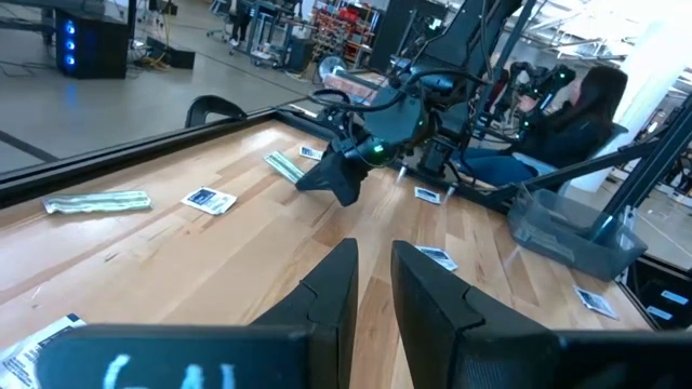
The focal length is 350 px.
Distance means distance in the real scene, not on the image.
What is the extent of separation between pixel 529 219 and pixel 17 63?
14.480ft

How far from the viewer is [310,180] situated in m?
0.50

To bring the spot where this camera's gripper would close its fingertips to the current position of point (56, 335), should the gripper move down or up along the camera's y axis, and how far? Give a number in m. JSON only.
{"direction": "down", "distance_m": 0.072}

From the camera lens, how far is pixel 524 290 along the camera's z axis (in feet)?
1.61

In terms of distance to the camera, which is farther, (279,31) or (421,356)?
(279,31)

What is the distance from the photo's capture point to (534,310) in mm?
450

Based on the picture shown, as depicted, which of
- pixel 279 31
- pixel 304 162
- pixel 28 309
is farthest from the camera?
pixel 279 31

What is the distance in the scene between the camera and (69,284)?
10.40 inches

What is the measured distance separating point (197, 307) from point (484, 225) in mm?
535

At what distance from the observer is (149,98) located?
3.40m

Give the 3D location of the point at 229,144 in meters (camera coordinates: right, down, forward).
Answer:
(-0.200, -0.090, 0.589)

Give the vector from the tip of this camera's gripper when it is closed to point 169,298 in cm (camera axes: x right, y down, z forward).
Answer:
(-15.6, 6.3, 17.2)

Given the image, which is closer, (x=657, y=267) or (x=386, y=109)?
(x=386, y=109)

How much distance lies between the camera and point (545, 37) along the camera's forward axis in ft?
11.94

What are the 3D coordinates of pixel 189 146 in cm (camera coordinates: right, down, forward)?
(-24.2, -7.8, 53.1)

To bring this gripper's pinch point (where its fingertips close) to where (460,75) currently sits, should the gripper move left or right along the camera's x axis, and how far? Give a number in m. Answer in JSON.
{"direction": "right", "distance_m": 0.122}

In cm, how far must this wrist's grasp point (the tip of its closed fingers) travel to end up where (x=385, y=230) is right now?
39.7

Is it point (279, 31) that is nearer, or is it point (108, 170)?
point (108, 170)

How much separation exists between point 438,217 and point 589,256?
267 mm

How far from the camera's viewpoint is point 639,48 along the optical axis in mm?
3209

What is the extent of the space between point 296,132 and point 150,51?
426.0 cm

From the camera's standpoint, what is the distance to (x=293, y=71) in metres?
4.55

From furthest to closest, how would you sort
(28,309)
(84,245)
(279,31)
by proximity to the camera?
(279,31) → (84,245) → (28,309)

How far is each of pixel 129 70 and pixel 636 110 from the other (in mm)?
5247

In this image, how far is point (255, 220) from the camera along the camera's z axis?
0.41m

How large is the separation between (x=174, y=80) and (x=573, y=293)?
454.2cm

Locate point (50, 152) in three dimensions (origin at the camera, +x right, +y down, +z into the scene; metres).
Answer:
(-1.840, -0.278, 2.134)
